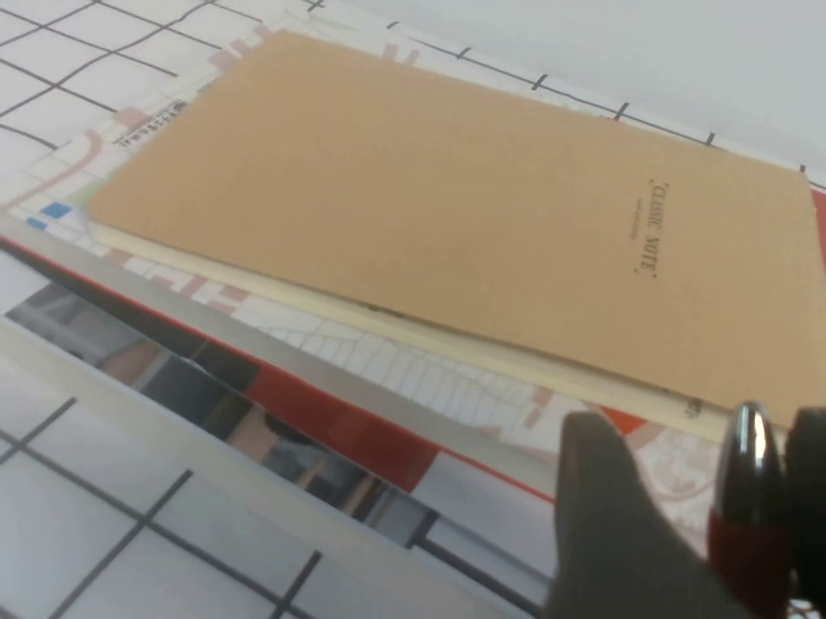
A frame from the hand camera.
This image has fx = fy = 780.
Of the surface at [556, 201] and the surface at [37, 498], the surface at [37, 498] is lower.
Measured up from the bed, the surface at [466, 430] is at 5 cm.
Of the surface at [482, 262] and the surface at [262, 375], the surface at [262, 375] is lower.
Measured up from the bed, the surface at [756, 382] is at 6 cm.
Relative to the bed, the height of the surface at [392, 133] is 6 cm.
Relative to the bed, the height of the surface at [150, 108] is 5 cm.
